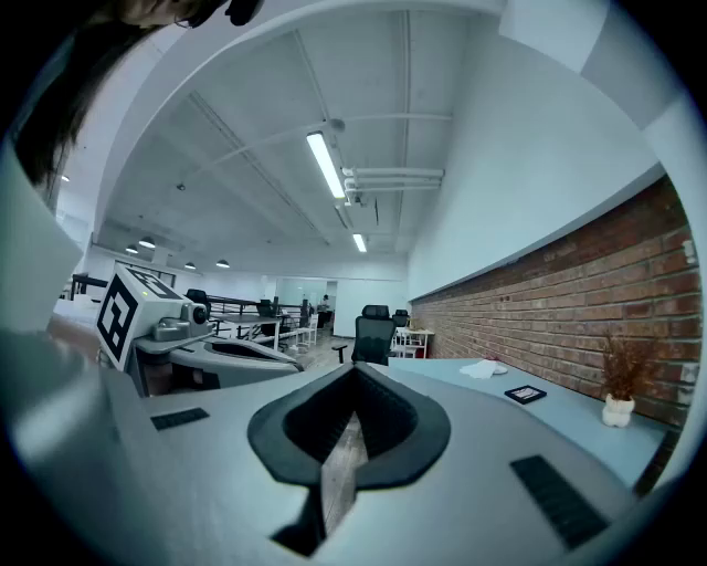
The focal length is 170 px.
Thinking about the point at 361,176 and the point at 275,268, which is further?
the point at 275,268

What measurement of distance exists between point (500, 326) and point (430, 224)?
210.1cm

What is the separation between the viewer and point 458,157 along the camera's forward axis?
50.25 inches

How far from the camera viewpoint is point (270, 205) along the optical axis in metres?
3.418

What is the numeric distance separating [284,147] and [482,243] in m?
2.799

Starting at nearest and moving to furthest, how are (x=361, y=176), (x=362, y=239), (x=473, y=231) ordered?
(x=473, y=231) → (x=361, y=176) → (x=362, y=239)

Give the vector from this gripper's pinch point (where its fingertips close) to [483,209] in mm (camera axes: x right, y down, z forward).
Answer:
(948, -588, 900)

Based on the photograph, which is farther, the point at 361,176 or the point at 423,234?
the point at 423,234

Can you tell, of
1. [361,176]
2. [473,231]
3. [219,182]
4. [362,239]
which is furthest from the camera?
[362,239]

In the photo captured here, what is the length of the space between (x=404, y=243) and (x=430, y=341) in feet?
9.719

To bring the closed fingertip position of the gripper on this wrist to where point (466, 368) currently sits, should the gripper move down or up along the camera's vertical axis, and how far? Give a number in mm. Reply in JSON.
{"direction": "down", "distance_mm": 465}

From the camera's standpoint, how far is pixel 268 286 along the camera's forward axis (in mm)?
5040

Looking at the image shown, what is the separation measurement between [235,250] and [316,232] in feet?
10.711

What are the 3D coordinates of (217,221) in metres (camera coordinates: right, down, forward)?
(-4.020, -1.721, 3.814)

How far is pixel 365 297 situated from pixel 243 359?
5026mm

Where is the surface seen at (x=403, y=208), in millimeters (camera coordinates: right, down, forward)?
(945, -1469, 3123)

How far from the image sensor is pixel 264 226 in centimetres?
431.9

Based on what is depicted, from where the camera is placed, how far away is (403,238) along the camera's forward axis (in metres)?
4.433

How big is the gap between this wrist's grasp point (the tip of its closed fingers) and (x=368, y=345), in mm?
1938

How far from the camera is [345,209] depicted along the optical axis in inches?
116.74

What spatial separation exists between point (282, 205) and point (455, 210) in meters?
3.510

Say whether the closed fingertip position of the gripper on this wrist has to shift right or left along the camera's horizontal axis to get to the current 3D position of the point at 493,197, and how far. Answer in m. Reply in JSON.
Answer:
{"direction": "right", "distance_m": 0.923}

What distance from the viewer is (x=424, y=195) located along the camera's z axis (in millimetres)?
2616

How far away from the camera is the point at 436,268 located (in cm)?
224.0

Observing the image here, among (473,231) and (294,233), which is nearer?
(473,231)

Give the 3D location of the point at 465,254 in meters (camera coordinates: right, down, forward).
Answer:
(0.992, -0.242, 1.350)

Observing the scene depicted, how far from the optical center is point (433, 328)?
8.685 feet
